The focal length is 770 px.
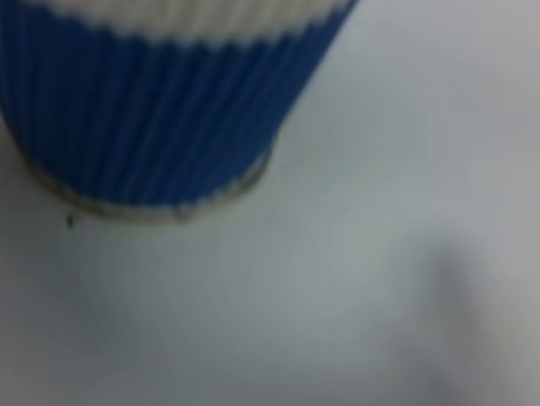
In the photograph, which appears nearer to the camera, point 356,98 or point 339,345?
point 339,345

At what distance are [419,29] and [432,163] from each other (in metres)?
0.036

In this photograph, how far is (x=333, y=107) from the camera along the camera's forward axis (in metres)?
0.179

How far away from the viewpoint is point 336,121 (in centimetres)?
17.7

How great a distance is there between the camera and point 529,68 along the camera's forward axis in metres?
0.188

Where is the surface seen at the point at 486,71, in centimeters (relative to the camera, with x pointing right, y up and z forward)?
(5.1, 3.1, 18.5)

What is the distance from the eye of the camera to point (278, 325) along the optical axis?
15.6 cm

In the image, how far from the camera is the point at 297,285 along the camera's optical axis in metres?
0.160

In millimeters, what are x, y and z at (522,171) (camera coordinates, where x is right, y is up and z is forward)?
(56, 7, 174)

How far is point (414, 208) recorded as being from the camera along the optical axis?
0.553ft

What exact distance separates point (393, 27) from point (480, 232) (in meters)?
0.056

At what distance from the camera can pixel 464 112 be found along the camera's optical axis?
0.179 metres

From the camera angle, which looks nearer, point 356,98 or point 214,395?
point 214,395

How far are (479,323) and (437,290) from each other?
0.010 m

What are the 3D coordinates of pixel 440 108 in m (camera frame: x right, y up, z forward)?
(0.039, 0.022, 0.178)

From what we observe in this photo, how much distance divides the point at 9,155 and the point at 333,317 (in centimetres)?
7.7

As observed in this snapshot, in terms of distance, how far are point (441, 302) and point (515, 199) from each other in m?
0.031

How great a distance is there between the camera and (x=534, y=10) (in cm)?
19.8

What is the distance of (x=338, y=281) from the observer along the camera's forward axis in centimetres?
16.0
